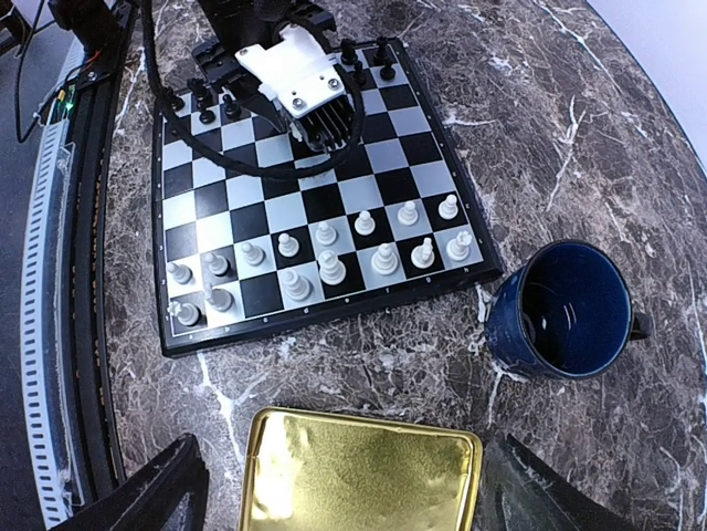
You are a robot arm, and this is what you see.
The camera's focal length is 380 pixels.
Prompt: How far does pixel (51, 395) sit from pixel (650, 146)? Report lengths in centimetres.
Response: 70.2 centimetres

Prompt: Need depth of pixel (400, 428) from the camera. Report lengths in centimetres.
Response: 26.2 centimetres

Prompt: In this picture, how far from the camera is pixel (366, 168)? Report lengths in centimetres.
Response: 31.4 centimetres

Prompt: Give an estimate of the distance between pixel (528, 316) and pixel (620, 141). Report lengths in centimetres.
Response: 25.1 centimetres

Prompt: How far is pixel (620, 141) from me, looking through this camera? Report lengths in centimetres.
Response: 33.3 centimetres

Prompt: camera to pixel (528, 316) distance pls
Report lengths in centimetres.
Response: 27.9 centimetres

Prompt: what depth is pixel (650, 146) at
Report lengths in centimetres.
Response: 33.0 centimetres

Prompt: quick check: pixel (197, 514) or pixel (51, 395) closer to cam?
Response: pixel (197, 514)

